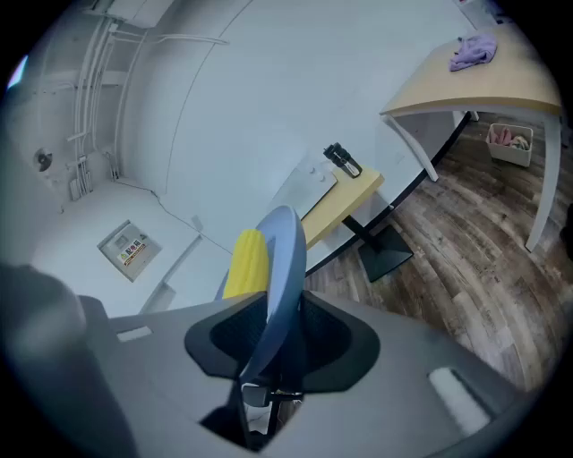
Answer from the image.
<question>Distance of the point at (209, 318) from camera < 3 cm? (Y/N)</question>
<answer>N.</answer>
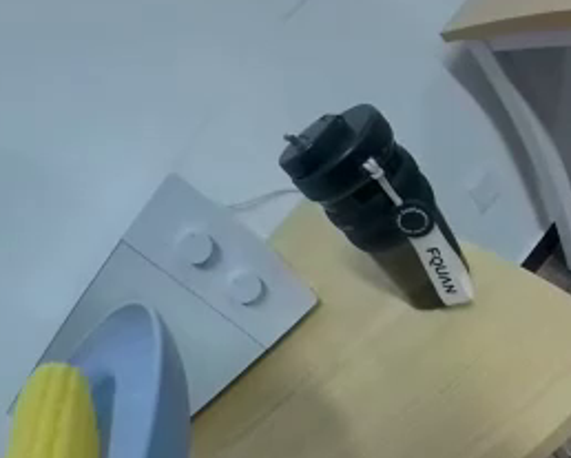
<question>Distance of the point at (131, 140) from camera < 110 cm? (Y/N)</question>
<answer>Y.</answer>
